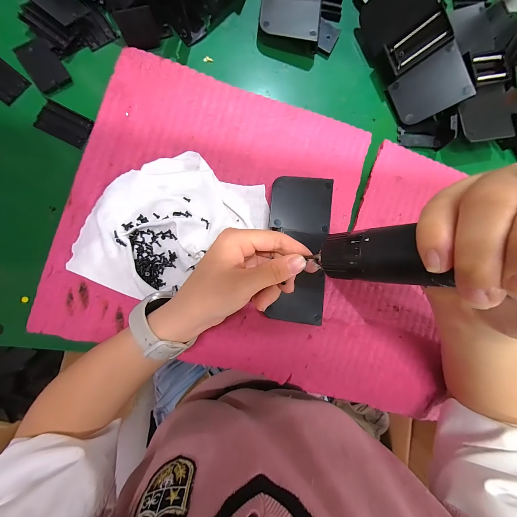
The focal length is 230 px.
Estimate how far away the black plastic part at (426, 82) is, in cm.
27.5
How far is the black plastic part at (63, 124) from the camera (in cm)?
25.7
